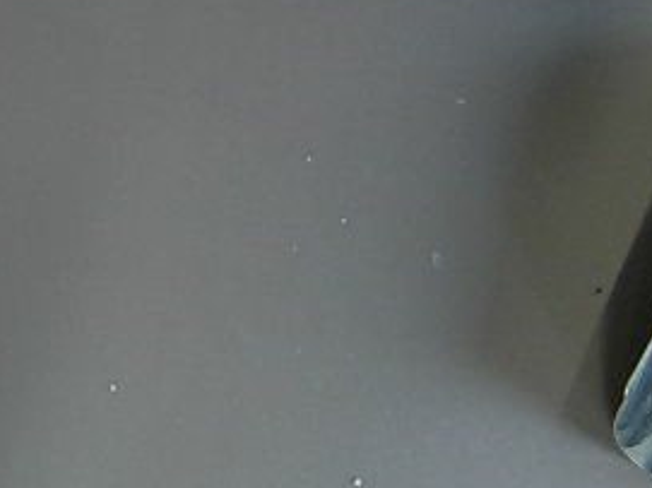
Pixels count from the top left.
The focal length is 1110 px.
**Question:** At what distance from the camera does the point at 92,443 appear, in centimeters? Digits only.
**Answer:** 29.7

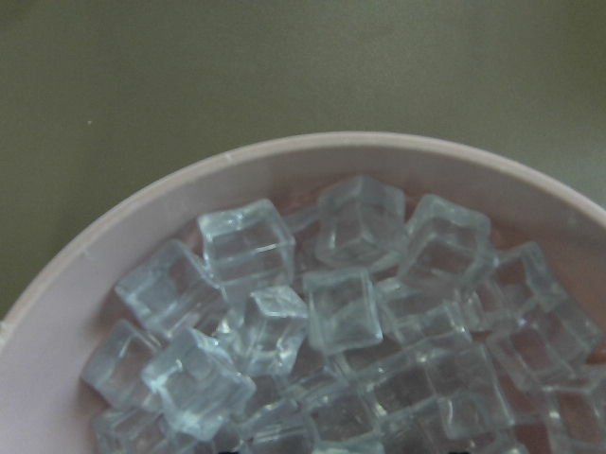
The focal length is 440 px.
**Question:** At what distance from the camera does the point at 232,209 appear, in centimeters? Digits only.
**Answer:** 12.7

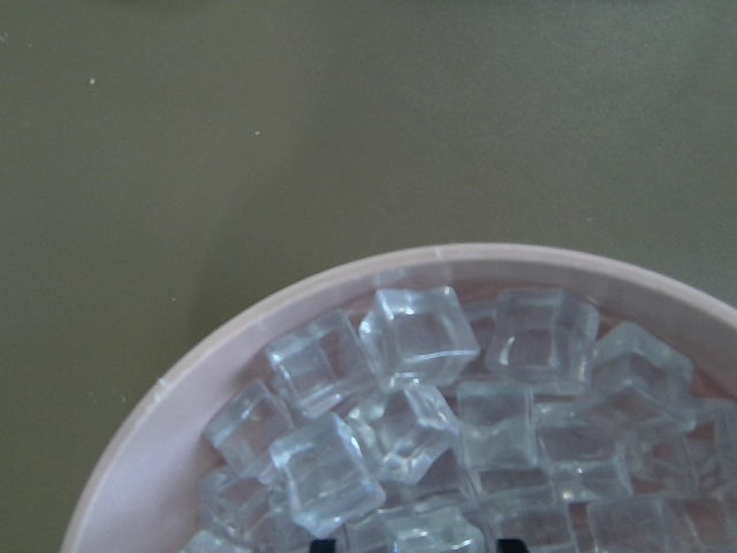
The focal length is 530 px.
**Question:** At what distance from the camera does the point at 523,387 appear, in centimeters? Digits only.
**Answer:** 14.6

